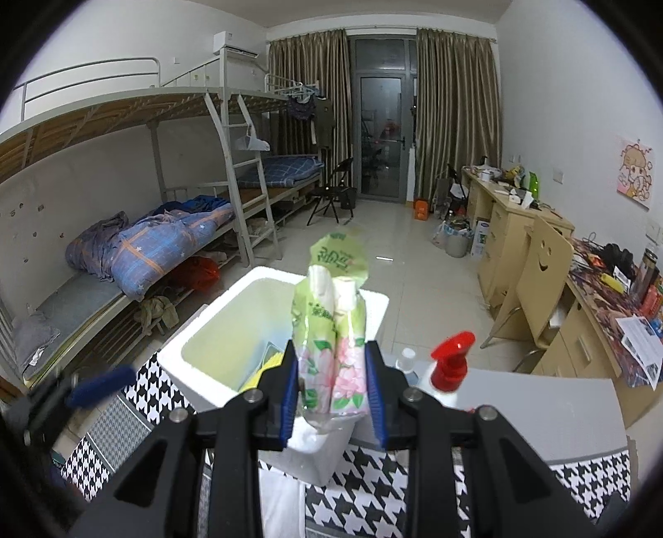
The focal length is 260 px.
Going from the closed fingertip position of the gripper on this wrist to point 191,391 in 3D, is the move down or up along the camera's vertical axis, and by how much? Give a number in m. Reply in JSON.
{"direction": "down", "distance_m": 0.054}

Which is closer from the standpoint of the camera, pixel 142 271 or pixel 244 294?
pixel 244 294

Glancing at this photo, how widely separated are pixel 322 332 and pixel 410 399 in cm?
4.8

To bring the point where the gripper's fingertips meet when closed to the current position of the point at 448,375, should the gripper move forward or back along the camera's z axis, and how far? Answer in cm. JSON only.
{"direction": "forward", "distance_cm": 4.3}

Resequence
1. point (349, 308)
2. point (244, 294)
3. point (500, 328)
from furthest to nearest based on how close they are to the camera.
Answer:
point (500, 328)
point (244, 294)
point (349, 308)

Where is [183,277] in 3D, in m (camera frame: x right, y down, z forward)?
(-1.090, -0.030, 1.640)

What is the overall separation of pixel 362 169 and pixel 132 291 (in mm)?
3434

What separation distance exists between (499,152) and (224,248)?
352.1 centimetres

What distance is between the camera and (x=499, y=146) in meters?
2.46

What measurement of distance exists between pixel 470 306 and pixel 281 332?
1694mm

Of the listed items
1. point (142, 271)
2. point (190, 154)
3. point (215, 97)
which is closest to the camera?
point (142, 271)

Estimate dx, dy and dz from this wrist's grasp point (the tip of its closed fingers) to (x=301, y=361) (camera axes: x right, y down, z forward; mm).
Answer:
(-14, -4, -28)

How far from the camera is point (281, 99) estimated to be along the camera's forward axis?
6.925 ft

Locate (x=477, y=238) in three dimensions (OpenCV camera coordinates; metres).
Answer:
(1.367, -0.404, 2.085)

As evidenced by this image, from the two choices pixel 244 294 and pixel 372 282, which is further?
pixel 372 282

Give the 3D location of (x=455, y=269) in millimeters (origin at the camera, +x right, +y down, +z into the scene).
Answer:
(1082, -108, 2048)

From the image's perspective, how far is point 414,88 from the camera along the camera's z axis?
8.564ft

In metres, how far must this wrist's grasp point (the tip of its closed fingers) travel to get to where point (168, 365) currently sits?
0.16

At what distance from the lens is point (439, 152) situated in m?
2.85

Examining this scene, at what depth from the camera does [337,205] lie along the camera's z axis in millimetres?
3375

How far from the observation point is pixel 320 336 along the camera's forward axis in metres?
0.11

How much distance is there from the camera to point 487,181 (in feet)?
6.35

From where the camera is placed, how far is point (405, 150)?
10.371 feet

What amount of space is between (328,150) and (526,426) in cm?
373.9

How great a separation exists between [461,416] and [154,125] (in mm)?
2790

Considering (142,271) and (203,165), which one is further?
(203,165)

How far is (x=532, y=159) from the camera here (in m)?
1.65
